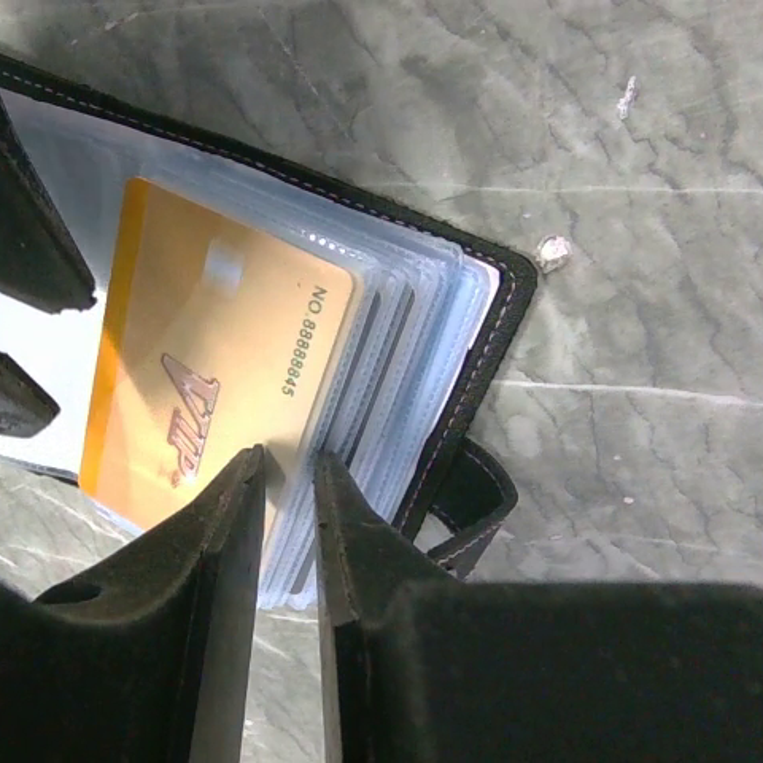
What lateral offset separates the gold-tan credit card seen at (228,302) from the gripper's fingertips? left 12 mm
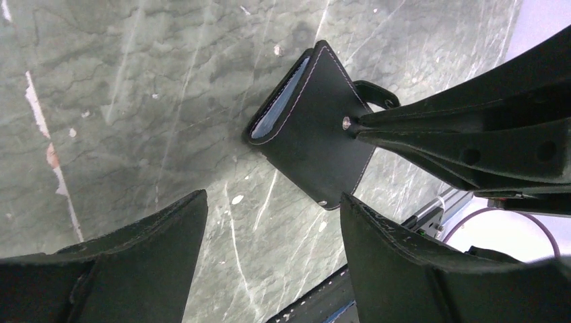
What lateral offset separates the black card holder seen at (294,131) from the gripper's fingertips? right 11 mm
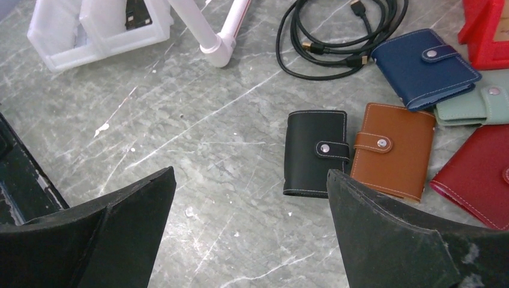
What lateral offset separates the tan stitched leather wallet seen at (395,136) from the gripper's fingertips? right 160 mm
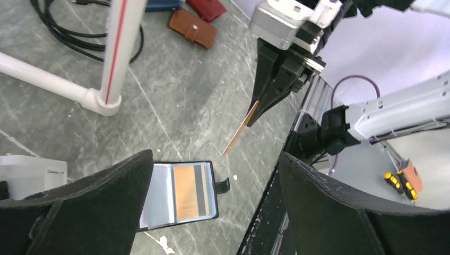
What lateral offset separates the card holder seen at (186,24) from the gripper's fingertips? left 82 mm
